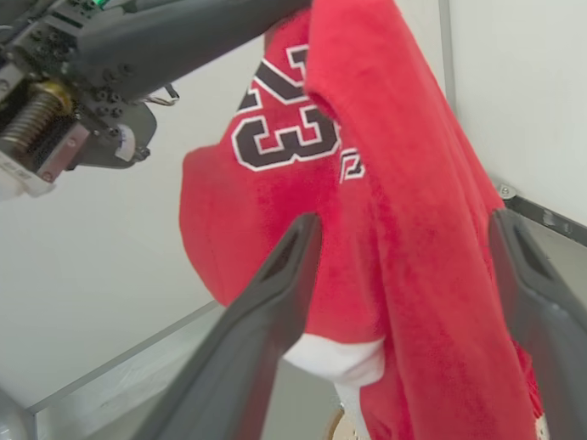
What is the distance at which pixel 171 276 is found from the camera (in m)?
0.758

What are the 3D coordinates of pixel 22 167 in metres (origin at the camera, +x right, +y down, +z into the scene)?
(-0.082, -0.016, 0.150)

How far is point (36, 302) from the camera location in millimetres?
682

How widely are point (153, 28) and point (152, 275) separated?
64.6cm

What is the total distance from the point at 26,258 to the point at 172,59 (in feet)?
1.991

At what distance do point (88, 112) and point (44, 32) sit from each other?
1.05 inches

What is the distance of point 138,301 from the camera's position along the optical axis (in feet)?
2.474

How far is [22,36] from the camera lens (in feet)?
0.501

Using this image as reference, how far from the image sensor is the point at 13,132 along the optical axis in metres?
0.151

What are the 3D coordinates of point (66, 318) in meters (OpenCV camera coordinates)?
(-0.336, 0.151, 0.710)

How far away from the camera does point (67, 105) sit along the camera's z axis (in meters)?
0.163

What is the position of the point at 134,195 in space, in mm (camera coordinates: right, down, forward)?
(-226, -34, 683)

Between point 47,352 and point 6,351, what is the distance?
5.0 centimetres

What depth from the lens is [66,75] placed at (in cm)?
16.0

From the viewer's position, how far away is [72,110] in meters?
0.165

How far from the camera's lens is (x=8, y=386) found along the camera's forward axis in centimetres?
70.8

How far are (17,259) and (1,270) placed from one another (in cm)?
2.4
